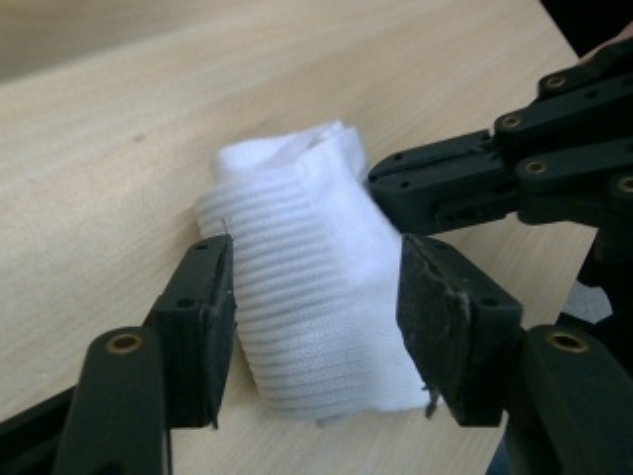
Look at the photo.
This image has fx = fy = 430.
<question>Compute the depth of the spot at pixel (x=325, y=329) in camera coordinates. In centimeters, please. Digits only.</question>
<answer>12.5</answer>
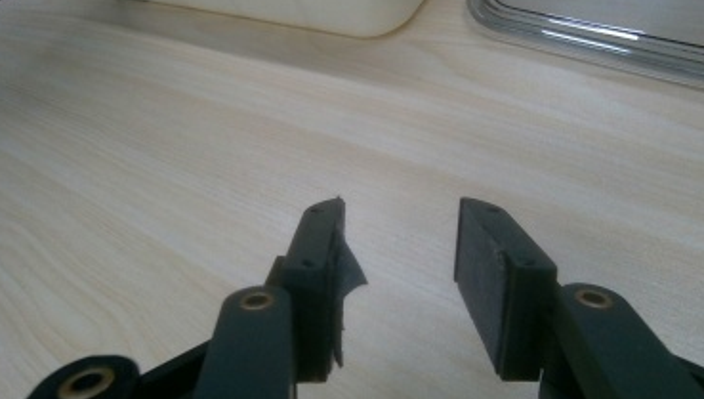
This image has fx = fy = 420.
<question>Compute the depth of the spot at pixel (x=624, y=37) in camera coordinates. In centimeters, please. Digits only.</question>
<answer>17.9</answer>
